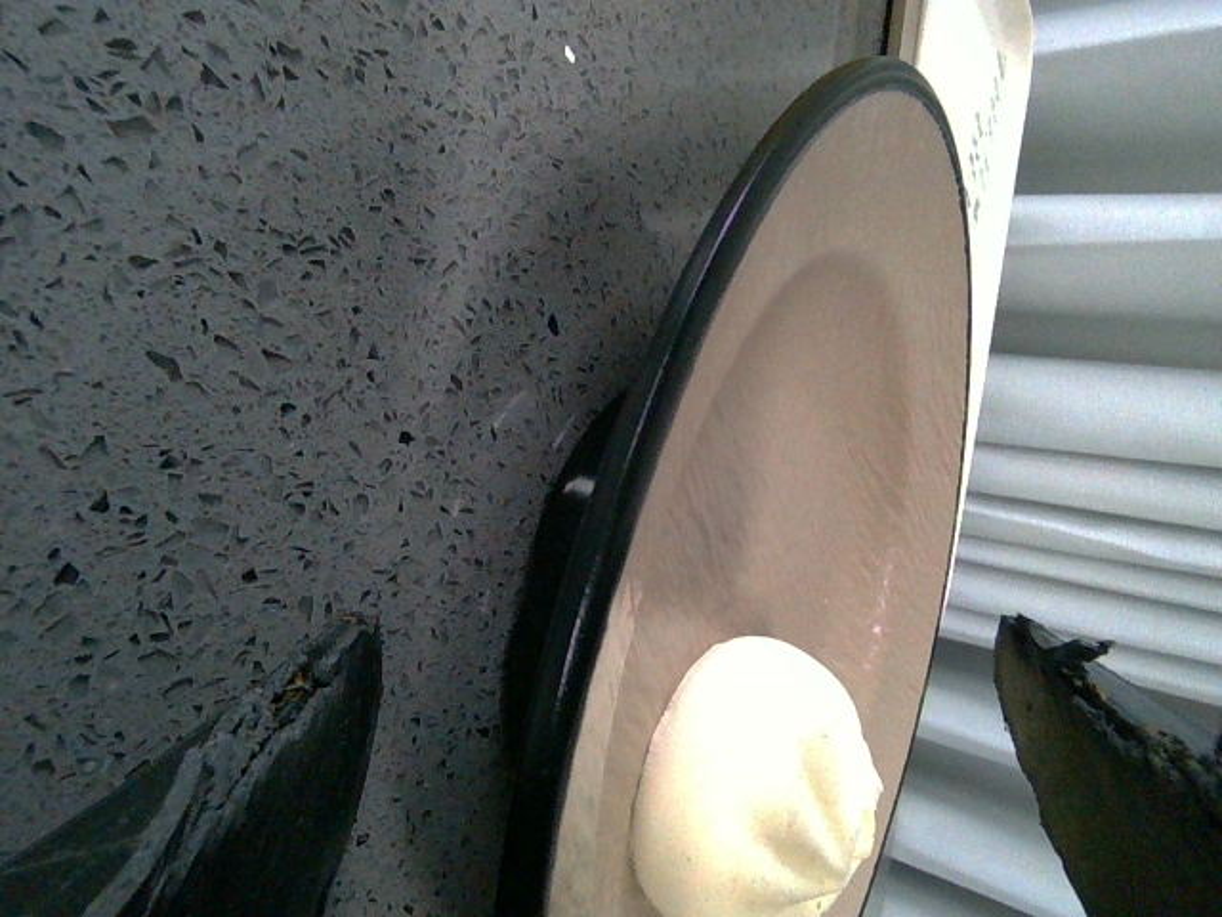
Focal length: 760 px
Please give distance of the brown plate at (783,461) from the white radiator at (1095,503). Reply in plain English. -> The real-world distance between the brown plate at (783,461) and the white radiator at (1095,503) is approximately 42.6 cm.
